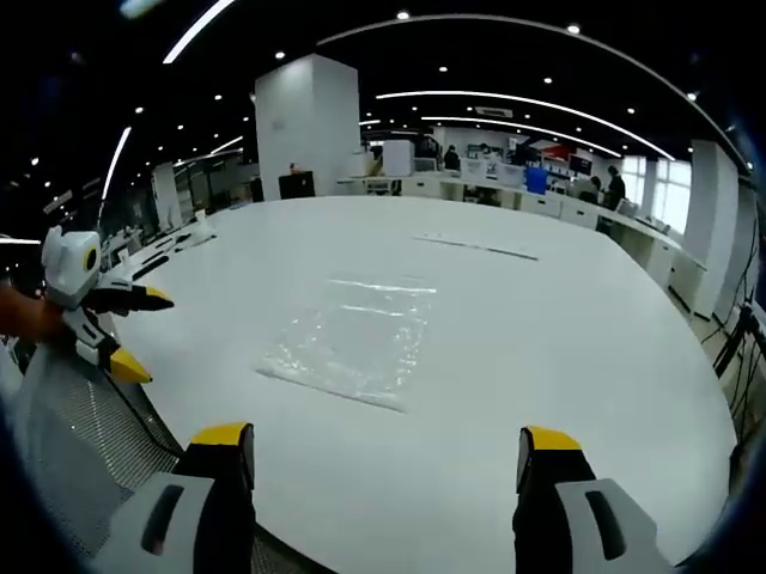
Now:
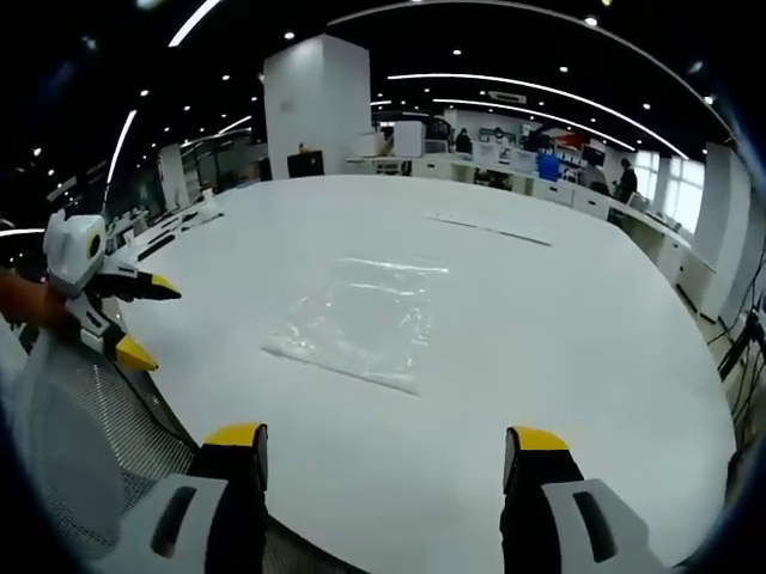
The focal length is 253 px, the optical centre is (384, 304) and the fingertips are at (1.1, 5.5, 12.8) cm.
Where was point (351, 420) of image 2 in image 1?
[343, 438]
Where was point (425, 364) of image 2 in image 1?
[416, 381]
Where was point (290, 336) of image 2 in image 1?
[282, 358]
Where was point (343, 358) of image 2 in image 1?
[334, 379]
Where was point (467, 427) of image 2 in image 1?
[458, 442]
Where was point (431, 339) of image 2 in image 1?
[420, 357]
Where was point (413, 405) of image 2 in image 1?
[404, 423]
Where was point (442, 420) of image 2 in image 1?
[433, 436]
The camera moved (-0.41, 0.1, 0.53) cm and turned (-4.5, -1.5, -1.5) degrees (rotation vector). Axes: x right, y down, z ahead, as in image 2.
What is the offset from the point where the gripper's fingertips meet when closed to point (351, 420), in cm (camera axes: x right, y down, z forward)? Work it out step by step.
In image 1: (343, 438)
Lens distortion: too large to triangulate
Estimated depth ≈ 18.1 cm
Right of the camera ≈ -2.6 cm
Down from the camera ≈ 9.0 cm
Offset = (right, down, depth) - fingertips = (-2.6, 9.0, 18.1) - (1.1, 5.5, 12.8) = (-3.7, 3.5, 5.3) cm
Would closing now pinch that exact spot? no
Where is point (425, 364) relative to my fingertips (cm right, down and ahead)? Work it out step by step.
In image 1: (416, 381)
Lens distortion: small
Without the rotation = (416, 381) rotated by (4.5, 1.5, 1.5) degrees = (420, 361)
Shift in x = 420 - 425 = -5 px, too small to triangulate
Estimated depth ≈ 22.5 cm
Right of the camera ≈ 3.7 cm
Down from the camera ≈ 5.5 cm
Offset = (right, down, depth) - fingertips = (3.7, 5.5, 22.5) - (1.1, 5.5, 12.8) = (2.6, 0.0, 9.7) cm
Would closing now pinch that exact spot? no
